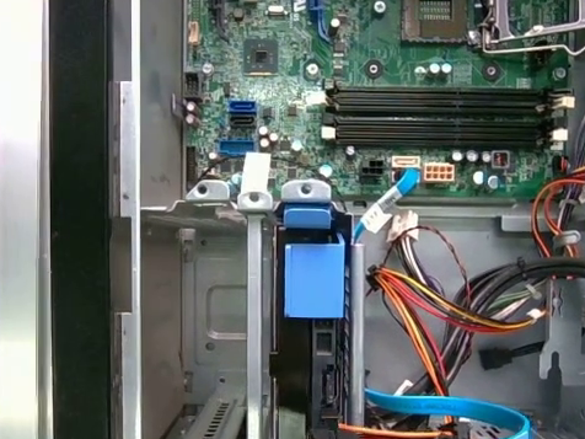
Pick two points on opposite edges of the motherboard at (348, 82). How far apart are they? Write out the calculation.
Physical size ≈ 24.1 cm
Edges: (184, 82), (568, 82)
Size in the image = 568 - 184 = 384 px
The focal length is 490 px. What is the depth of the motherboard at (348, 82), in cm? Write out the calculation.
Depth = focal length * physical size / size in the image = 490 * 24.1 / 384 = 30.8 cm
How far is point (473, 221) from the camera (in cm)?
32.0
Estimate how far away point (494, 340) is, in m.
0.33
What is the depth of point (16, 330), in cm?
33.0
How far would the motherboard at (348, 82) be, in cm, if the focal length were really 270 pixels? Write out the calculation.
Depth = focal length * physical size / size in the image = 270 * 24.1 / 384 = 16.9 cm
